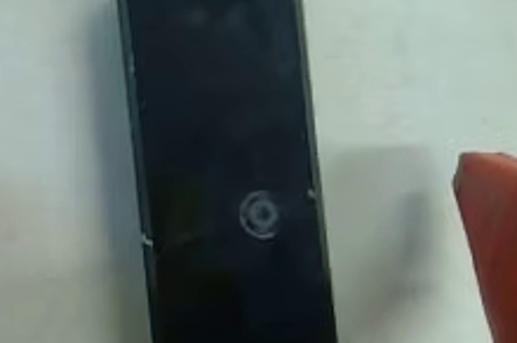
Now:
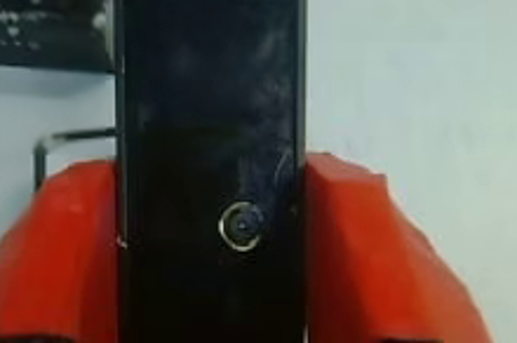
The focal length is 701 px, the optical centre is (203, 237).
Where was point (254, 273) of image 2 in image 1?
moved
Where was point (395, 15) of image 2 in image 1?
out of view
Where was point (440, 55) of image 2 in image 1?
out of view
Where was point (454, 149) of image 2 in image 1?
out of view
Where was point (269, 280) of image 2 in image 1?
moved
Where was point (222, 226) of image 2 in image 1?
moved
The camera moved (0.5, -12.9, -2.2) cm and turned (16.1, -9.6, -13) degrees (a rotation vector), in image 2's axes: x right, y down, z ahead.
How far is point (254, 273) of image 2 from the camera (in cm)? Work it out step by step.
In image 1: it moved, so can't triangulate
Depth by eye ≈ 11.1 cm
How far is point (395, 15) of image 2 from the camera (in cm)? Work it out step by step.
In image 1: out of view, so can't triangulate
Depth by eye ≈ 19.6 cm
